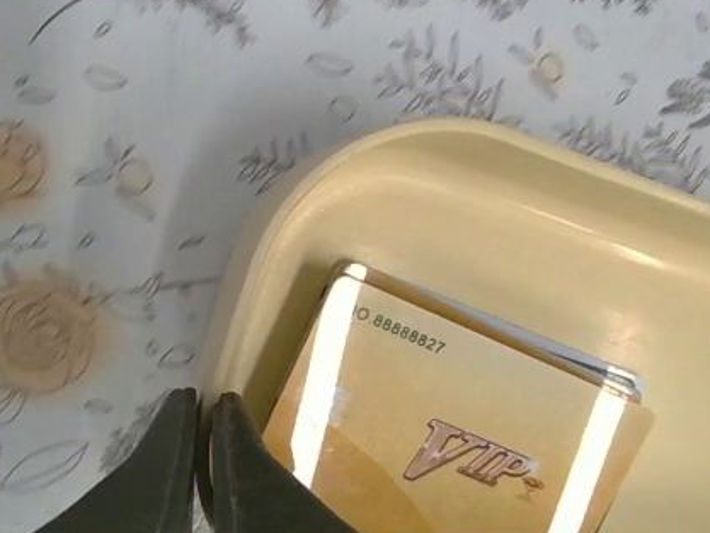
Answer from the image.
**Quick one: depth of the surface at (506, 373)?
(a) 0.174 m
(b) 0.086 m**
a

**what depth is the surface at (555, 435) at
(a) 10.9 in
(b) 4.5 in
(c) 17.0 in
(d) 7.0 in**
d

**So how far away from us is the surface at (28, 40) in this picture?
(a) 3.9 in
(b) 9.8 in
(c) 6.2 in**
c

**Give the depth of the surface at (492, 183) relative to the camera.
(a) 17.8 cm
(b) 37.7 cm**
a

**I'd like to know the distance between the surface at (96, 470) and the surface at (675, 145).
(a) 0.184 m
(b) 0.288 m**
a

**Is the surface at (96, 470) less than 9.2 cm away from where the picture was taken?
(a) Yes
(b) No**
b

